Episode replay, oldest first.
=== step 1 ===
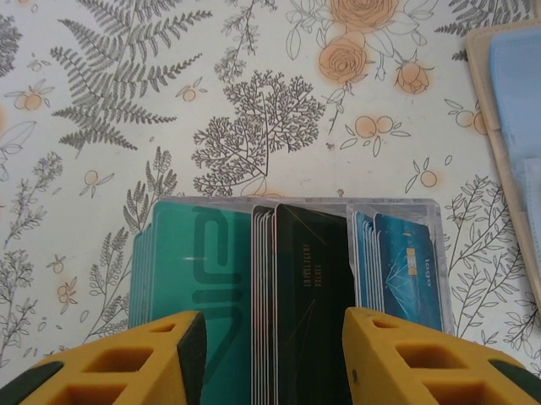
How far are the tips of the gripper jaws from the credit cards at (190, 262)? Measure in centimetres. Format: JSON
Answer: {"value_cm": 3.5}
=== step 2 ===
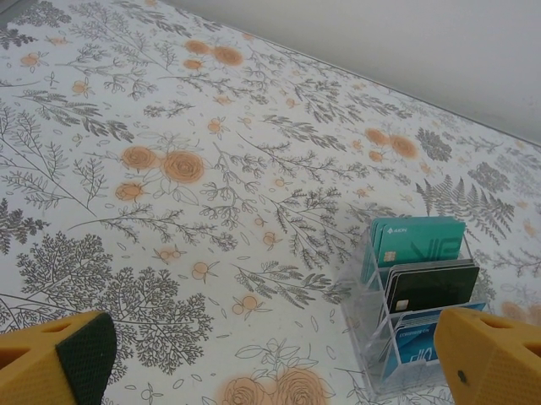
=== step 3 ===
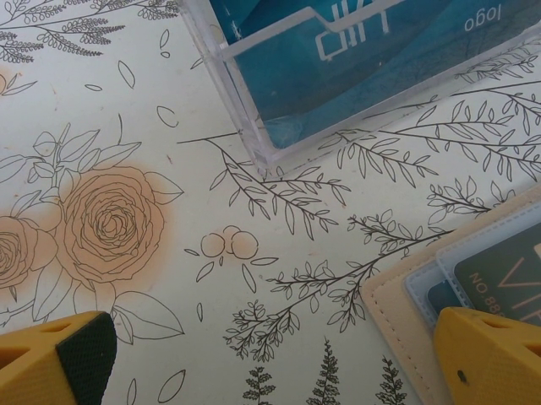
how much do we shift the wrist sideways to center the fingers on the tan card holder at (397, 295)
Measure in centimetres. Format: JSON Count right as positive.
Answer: {"right_cm": 3.8}
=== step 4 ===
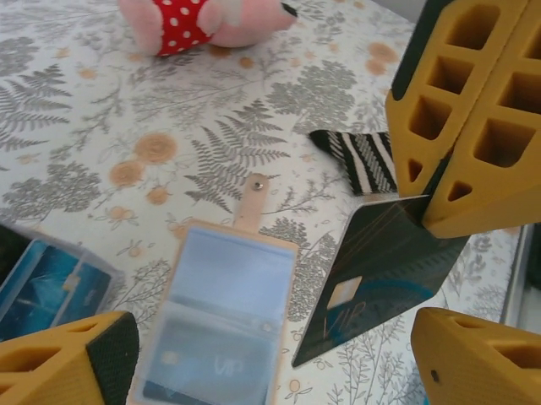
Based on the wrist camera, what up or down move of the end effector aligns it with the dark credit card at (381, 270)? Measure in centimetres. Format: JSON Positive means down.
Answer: {"down_cm": -1.2}
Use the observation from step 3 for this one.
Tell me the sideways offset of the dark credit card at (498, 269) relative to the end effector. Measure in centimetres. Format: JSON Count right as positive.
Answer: {"right_cm": 6.8}
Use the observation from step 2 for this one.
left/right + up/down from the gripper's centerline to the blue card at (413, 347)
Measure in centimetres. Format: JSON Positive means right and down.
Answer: {"right_cm": 10.3, "down_cm": 12.7}
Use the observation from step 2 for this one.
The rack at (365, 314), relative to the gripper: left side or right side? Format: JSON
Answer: {"value": "right"}
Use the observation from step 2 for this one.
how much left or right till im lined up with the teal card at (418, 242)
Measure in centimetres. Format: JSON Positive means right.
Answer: {"right_cm": 12.1}
